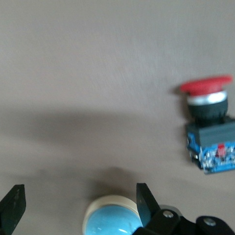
How far would my fingertips travel in a straight line to get to the light blue bell at (113, 219)? (in inches) A rough figure will do.
Answer: 2
